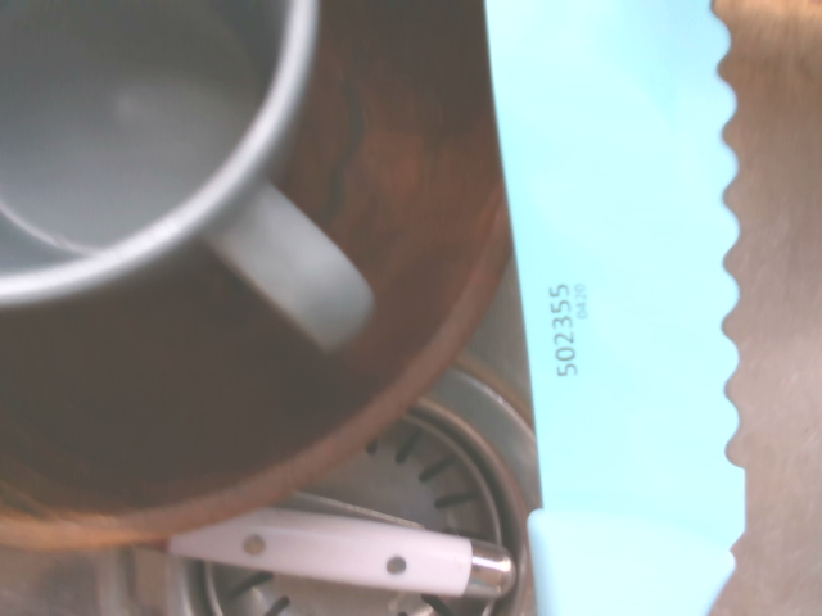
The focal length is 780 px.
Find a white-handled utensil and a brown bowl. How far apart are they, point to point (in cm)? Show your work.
White-handled utensil: at (335, 551), depth ~ 19.0 cm
Brown bowl: at (384, 321), depth ~ 16.9 cm
Offset across the image ~ 5.8 cm
Depth offset = 19.0 - 16.9 = 2.1 cm
Distance = sqrt(offset across the image**2 + depth offset**2) = sqrt(5.8**2 + 2.1**2) = 6.2 cm
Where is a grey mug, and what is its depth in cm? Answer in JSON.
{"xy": [154, 140], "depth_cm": 18.8}
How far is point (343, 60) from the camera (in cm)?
19.1
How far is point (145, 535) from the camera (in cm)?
14.1
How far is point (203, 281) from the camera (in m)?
0.18
